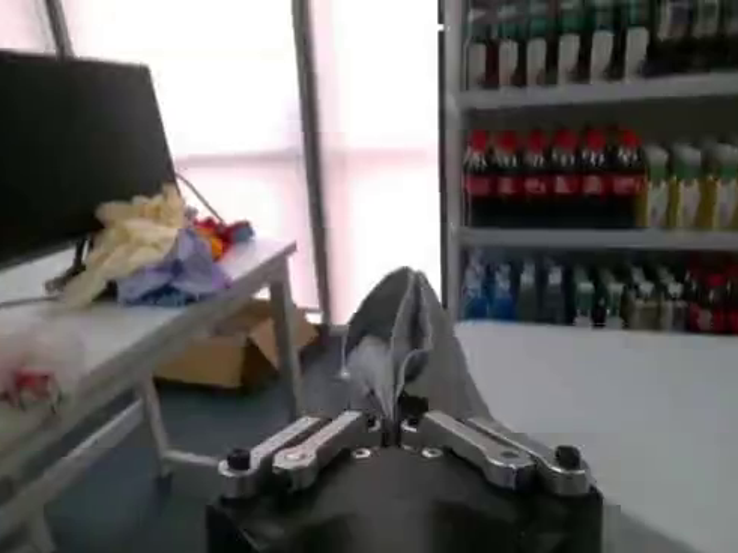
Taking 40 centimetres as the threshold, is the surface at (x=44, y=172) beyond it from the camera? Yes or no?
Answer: Yes
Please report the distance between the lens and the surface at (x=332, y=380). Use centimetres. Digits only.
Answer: 200.3
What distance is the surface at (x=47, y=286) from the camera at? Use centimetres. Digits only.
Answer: 86.6
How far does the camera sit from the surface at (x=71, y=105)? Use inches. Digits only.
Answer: 32.6
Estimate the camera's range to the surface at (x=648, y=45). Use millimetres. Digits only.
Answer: 1180
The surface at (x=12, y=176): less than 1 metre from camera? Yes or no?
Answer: Yes
